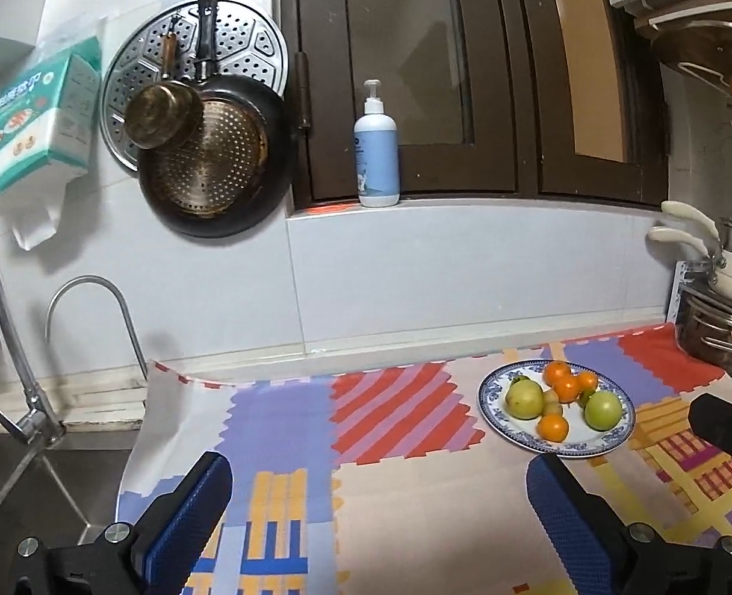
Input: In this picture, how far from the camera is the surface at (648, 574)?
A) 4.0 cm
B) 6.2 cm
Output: A)
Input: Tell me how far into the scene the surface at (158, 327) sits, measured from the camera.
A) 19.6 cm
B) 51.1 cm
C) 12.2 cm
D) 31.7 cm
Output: B)
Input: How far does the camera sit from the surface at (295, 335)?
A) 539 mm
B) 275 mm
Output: A)
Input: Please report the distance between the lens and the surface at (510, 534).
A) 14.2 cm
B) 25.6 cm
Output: B)
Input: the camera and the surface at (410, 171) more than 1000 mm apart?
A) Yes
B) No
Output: B)
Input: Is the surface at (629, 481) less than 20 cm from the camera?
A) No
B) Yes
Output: A)
